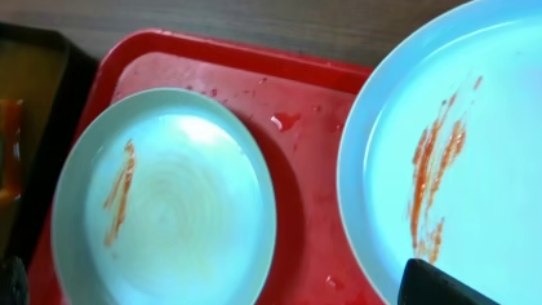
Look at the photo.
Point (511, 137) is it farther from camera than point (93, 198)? No
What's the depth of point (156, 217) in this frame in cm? Approx. 30.2cm
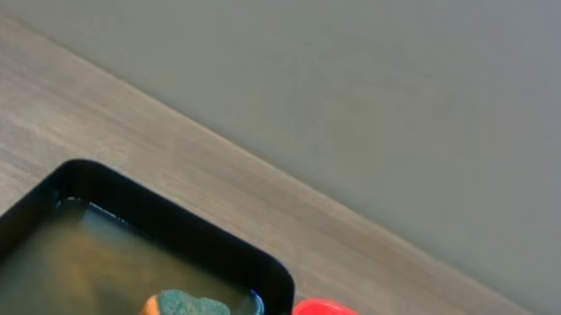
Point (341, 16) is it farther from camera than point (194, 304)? Yes
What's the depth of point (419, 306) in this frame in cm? Approx. 52.9cm
